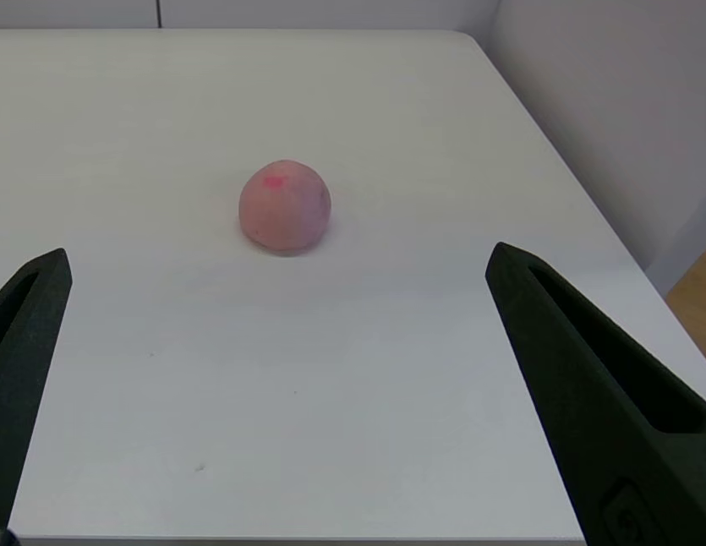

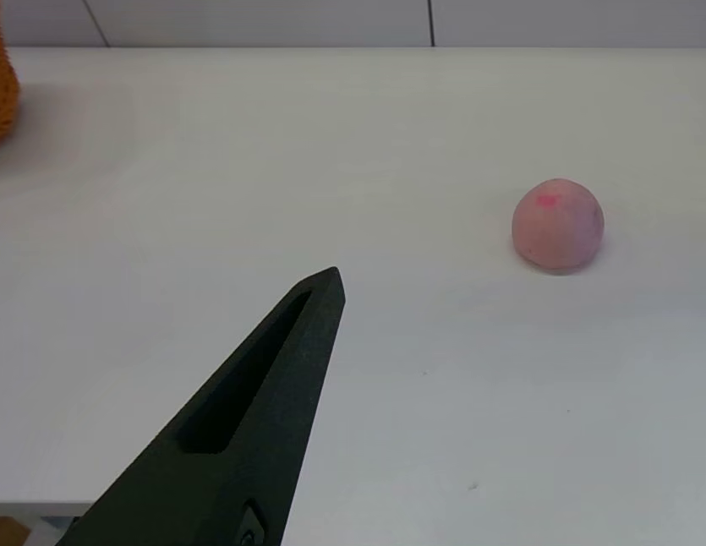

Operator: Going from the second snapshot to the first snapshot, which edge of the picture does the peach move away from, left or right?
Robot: right
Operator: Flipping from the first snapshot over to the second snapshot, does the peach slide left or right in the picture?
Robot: right
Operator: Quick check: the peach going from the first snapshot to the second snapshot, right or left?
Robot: right
